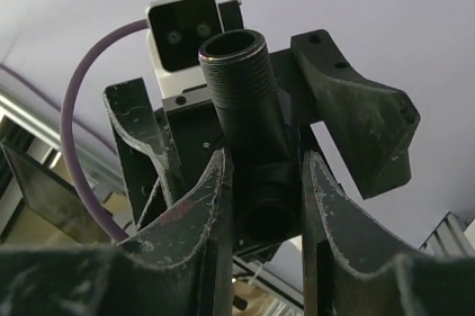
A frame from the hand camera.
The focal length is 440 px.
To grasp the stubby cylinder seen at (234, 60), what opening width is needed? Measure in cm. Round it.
~2 cm

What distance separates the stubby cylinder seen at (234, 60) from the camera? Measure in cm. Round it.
~12 cm

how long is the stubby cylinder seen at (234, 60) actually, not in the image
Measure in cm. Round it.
~4 cm

